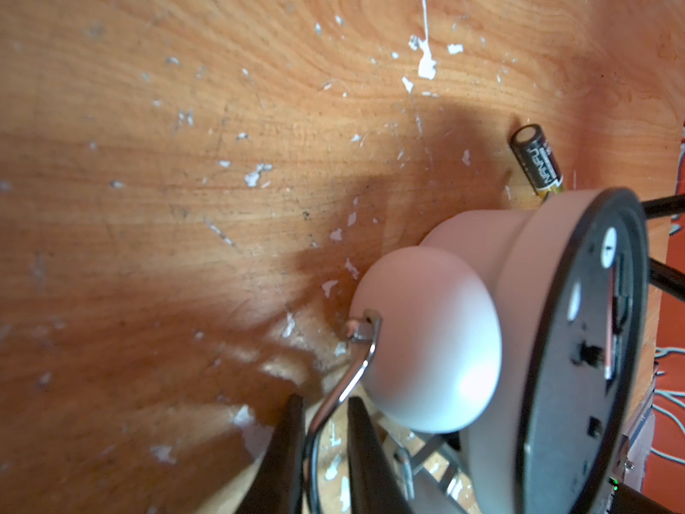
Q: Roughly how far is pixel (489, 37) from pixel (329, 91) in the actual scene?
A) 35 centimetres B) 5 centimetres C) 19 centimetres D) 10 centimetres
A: D)
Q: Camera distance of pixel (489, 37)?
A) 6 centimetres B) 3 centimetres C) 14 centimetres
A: C)
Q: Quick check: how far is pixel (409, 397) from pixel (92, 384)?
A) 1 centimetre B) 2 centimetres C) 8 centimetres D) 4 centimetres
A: C)
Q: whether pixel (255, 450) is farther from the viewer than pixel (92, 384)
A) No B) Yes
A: B)
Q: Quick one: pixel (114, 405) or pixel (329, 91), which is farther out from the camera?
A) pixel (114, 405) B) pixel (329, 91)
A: B)
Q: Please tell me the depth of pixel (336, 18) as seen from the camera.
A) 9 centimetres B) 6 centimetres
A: A)
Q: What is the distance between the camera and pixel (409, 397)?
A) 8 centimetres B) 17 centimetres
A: A)
